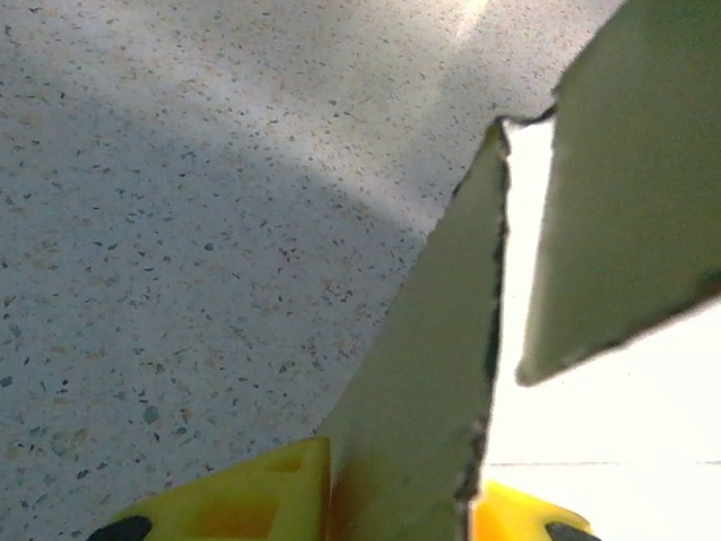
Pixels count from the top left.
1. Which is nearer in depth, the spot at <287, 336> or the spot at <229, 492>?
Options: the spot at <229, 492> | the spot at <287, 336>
the spot at <229, 492>
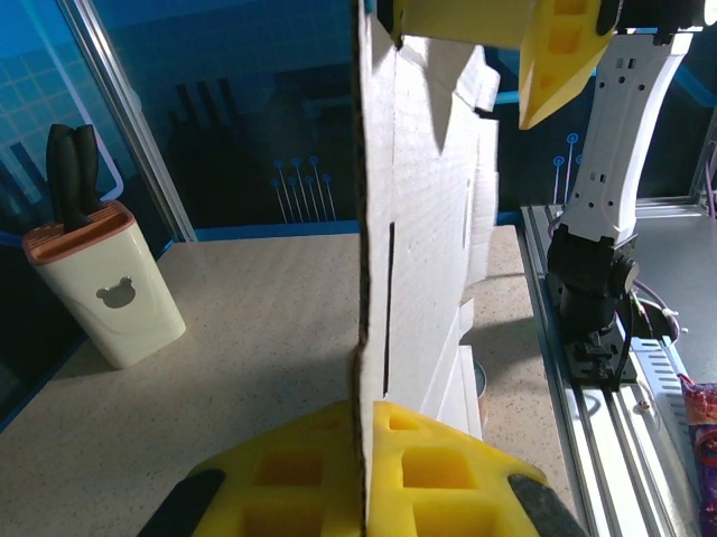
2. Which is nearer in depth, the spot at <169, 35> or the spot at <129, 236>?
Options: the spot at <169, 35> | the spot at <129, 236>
the spot at <129, 236>
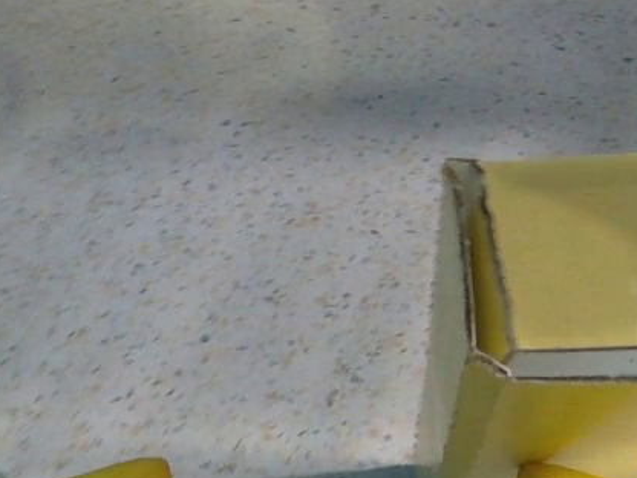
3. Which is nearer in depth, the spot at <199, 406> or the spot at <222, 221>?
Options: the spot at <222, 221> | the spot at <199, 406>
the spot at <199, 406>
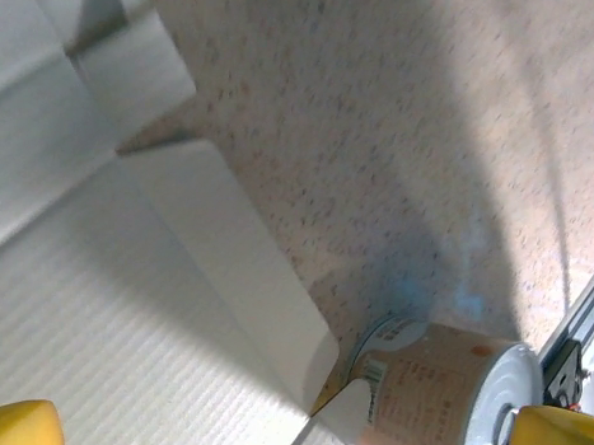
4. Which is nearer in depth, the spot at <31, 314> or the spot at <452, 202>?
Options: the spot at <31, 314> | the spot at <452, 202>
the spot at <31, 314>
